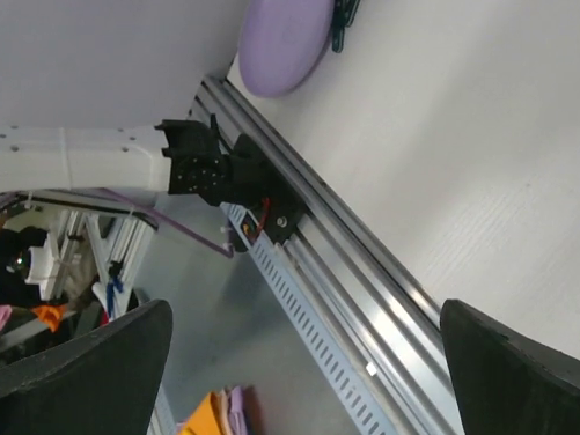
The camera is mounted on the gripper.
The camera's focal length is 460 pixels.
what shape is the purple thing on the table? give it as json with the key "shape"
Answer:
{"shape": "rounded oval"}
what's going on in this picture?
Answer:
a tilted view from a robot's wrist or gripper shows a pale tabletop with a metal rail along its edge, a purple rounded object on top, and a white and black robot arm off to the side.
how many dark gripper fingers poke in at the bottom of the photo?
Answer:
two of them
Does the point at (285, 24) fall at a range of less than 100 cm from the camera? Format: JSON
Answer:
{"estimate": true}
Along the viewing direction, how far away is the spot at pixel (30, 189)? [cm] Format: JSON
Answer:
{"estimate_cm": 47.1}
